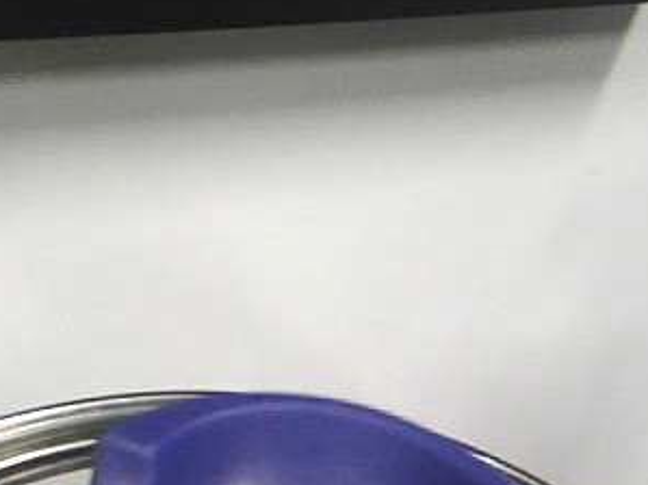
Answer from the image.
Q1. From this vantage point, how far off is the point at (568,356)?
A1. The depth is 53.8 centimeters.

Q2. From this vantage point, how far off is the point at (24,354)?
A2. The depth is 40.7 centimeters.

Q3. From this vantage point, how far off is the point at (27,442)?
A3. The depth is 17.8 centimeters.

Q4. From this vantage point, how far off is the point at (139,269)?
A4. The depth is 41.7 centimeters.

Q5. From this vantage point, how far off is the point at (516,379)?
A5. The depth is 52.9 centimeters.

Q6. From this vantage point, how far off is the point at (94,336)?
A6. The depth is 41.7 centimeters.

